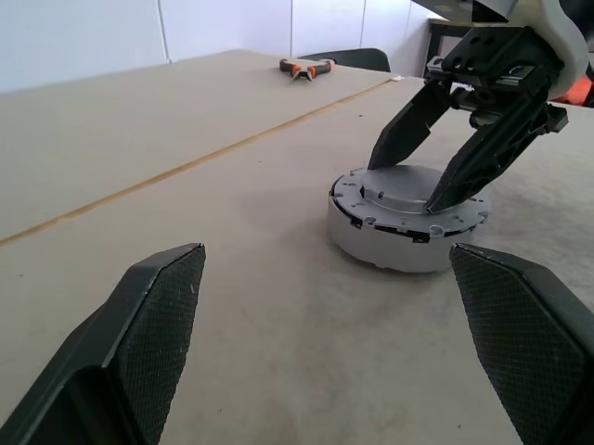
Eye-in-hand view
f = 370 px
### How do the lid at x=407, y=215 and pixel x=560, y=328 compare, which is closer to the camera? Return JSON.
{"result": "pixel x=560, y=328"}

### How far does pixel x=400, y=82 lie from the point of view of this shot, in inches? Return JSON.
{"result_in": 24.7}

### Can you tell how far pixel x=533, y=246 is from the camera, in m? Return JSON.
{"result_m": 0.244}

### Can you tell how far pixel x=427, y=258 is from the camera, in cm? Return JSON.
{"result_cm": 20.3}

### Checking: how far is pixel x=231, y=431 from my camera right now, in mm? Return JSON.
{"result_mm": 139}

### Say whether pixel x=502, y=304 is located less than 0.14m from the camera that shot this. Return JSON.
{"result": true}

